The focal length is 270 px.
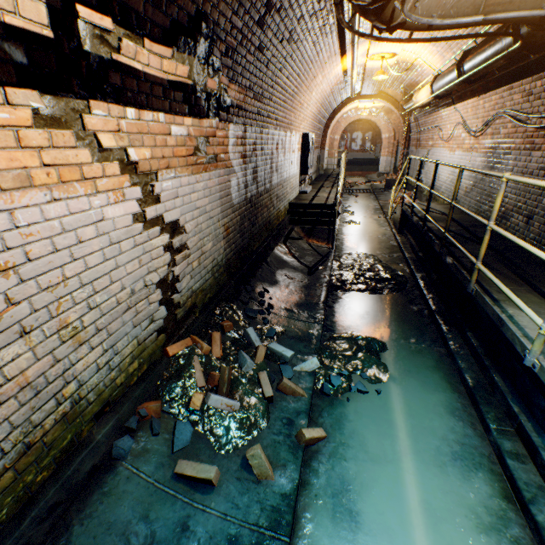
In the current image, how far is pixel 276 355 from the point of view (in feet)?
11.0

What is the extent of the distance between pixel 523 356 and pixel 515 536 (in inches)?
50.1

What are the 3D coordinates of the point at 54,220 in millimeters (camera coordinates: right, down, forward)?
(-1261, -297, 1573)

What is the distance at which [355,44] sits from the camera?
5301mm

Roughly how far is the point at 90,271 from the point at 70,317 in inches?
12.5

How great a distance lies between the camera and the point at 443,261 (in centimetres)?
451

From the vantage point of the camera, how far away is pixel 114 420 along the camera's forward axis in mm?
2041

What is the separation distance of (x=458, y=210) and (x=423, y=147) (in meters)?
6.00

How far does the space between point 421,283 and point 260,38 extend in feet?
15.4

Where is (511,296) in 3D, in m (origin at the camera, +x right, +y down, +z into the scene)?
(2.16, 0.22, 2.47)

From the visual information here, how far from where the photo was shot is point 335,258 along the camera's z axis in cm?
650

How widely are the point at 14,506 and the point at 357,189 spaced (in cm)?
1769

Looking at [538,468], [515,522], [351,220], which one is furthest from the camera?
[351,220]

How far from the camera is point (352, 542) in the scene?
6.29 feet

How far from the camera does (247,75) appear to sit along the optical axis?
12.2 ft

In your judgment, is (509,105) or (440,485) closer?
(440,485)

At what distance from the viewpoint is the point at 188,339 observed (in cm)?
288

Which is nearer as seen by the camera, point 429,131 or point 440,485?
point 440,485

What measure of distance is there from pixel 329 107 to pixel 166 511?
1416 cm

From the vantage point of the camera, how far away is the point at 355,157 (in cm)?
3375

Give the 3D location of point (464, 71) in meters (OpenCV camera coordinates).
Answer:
(3.45, -3.61, 4.90)

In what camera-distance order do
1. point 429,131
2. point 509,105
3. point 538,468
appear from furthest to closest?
point 429,131 > point 509,105 > point 538,468

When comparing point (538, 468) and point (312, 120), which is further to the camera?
point (312, 120)
